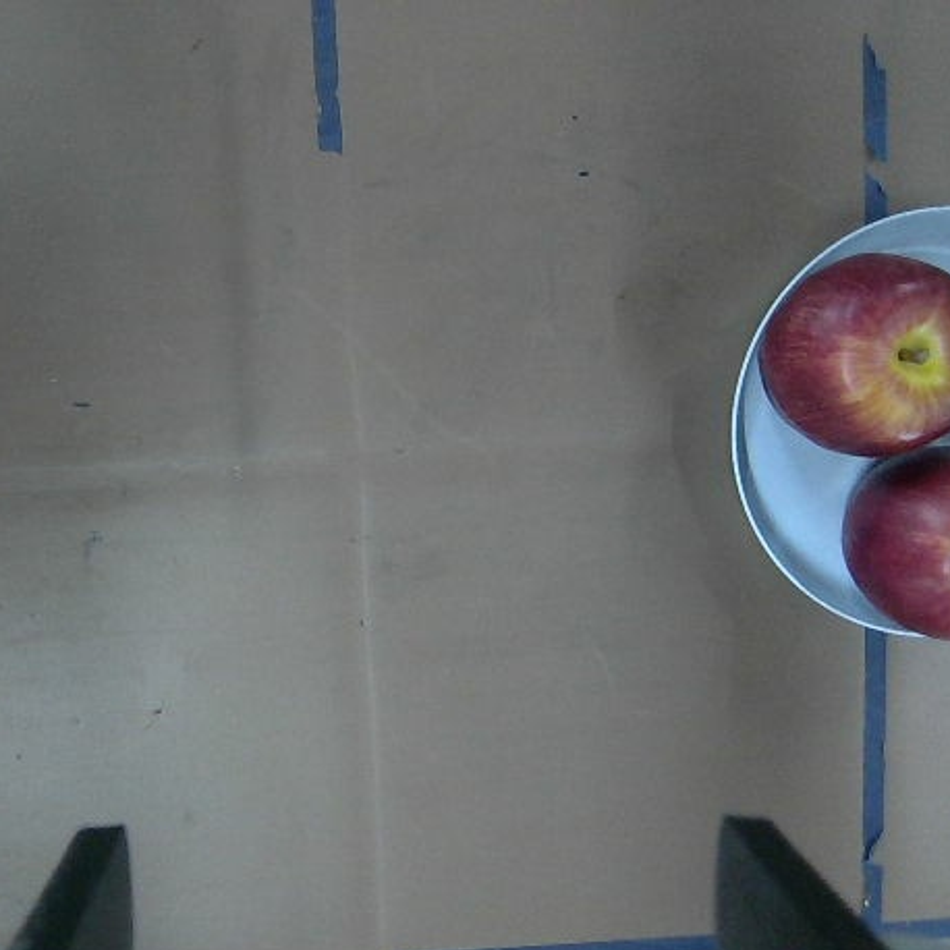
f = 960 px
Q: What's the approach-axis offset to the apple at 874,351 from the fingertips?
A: 0.205 meters forward.
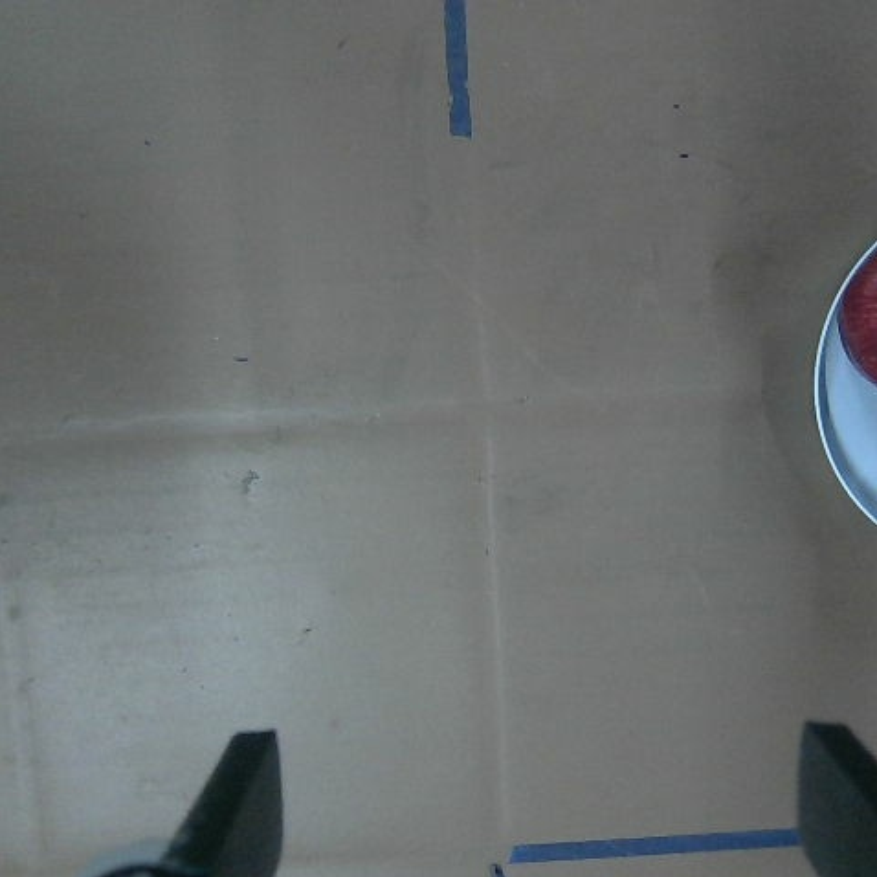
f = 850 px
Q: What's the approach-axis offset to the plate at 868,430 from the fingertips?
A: 0.269 meters forward.
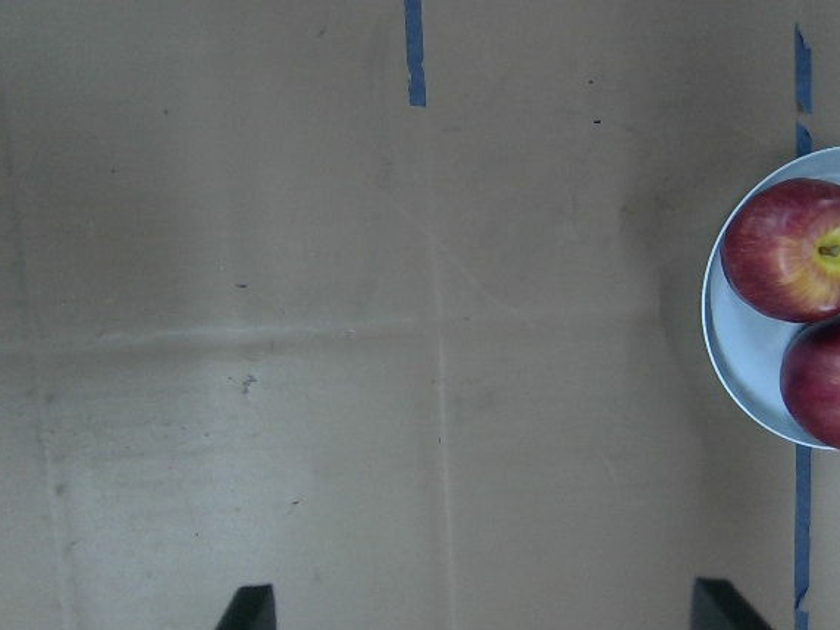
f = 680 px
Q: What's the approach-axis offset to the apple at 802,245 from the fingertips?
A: 0.207 meters forward.
